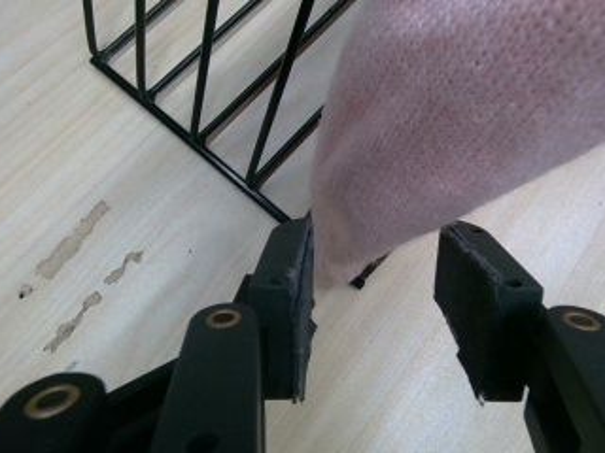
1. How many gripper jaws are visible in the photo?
Two jaws
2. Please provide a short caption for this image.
Gripper approaching pink fabric beside black wire rack
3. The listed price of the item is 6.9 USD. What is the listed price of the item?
The listed price of the item is 6.9 USD.
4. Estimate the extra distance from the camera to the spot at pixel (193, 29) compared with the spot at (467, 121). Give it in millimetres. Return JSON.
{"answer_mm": 141}
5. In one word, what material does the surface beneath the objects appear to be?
Wood
